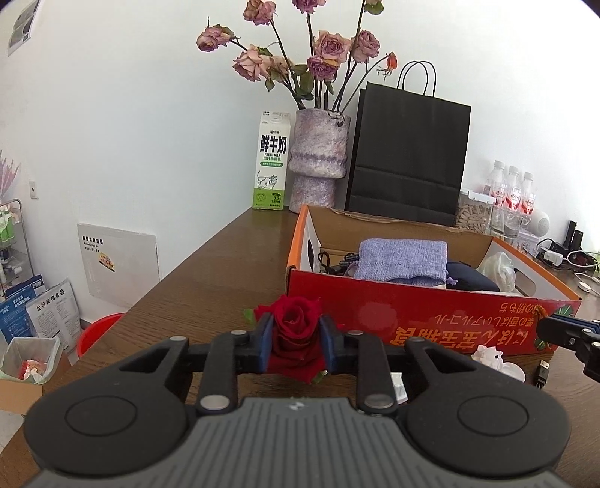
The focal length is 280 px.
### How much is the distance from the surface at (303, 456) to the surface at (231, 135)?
~76.2 centimeters

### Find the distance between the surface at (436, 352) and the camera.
~8.4 centimeters

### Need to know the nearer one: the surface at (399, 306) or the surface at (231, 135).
The surface at (399, 306)

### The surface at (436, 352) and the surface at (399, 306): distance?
~11.2 centimeters

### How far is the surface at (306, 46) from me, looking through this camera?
~58.7 centimeters

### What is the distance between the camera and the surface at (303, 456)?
~4.2 centimeters

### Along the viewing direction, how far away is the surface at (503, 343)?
~20.2 centimeters

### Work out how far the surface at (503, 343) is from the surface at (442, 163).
~45.9 centimeters

